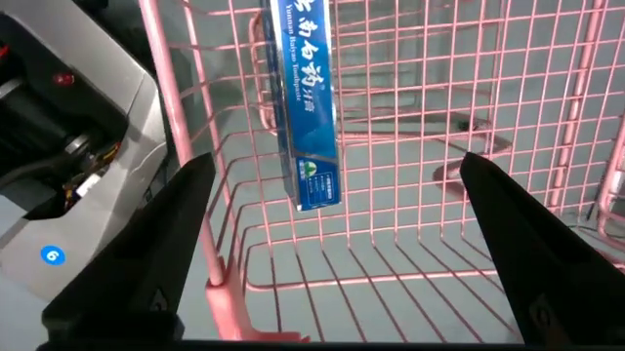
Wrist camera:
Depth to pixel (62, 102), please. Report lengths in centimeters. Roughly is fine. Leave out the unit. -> 64
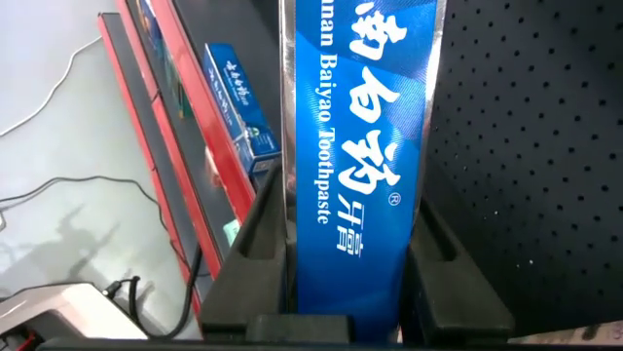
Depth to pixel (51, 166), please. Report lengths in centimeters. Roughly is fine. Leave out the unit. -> 122
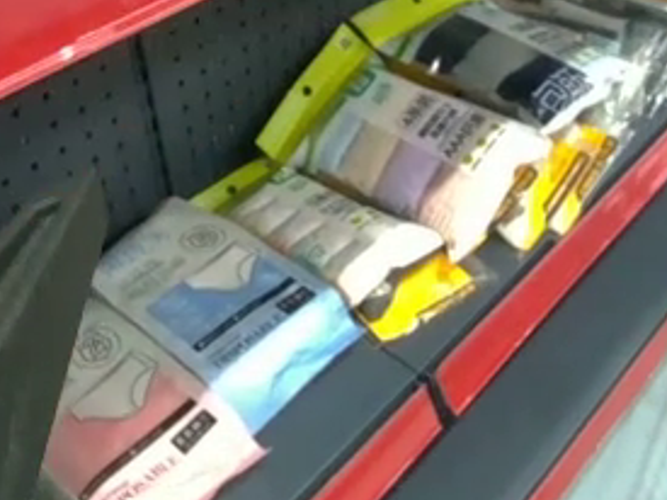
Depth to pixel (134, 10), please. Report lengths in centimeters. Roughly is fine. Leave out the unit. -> 21
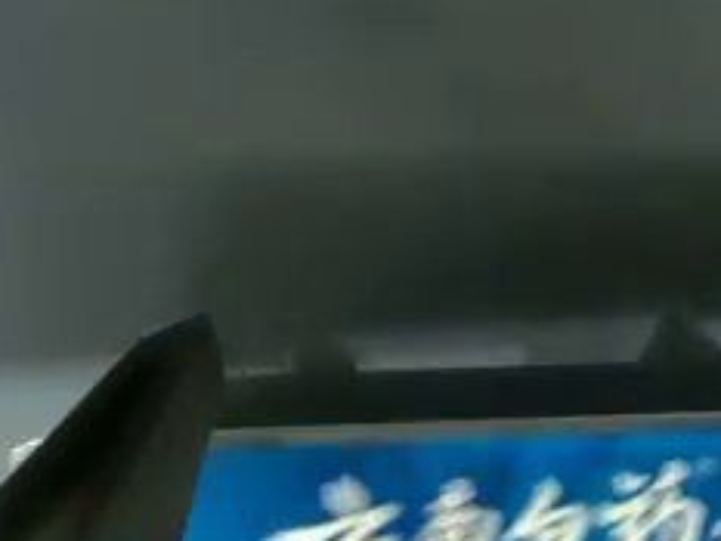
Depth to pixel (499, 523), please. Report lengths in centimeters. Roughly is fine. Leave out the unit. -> 15
